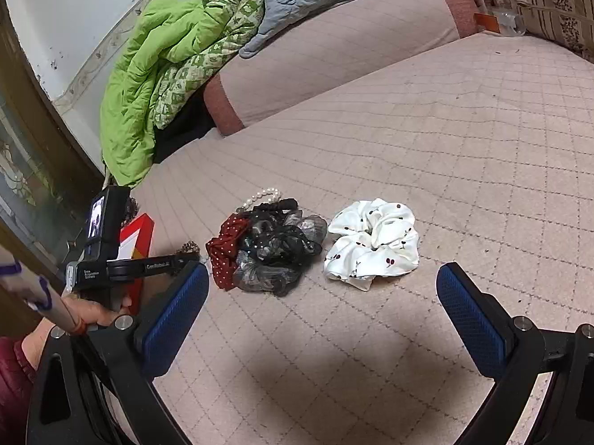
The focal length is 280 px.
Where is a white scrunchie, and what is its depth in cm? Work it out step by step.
Pixel: (378, 223)
Opposite edges: (333, 244), (417, 244)
Apparent size = 417 - 333 = 84 px
Real size ≈ 6.9 cm
Depth = focal length * real size / apparent size = 280 * 6.9 / 84 = 23.0 cm
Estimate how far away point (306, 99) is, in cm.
68.4
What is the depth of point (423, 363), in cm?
14.4
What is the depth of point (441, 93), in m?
0.391
